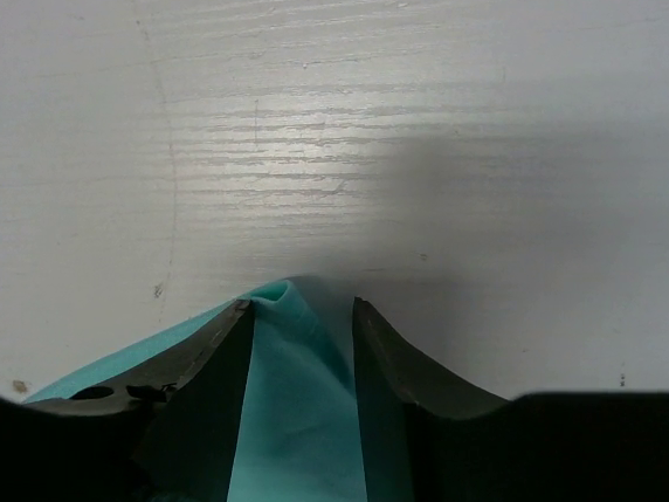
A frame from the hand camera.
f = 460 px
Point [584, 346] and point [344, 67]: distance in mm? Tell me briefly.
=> My estimate is 114 mm.
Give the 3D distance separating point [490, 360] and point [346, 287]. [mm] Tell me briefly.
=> I'd say 52 mm.
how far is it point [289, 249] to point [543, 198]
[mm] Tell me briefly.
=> I get 80 mm.
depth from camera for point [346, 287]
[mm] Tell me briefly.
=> Around 150 mm.
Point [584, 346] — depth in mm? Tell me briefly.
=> It's roughly 144 mm from the lens.
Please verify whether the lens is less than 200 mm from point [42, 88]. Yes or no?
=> Yes
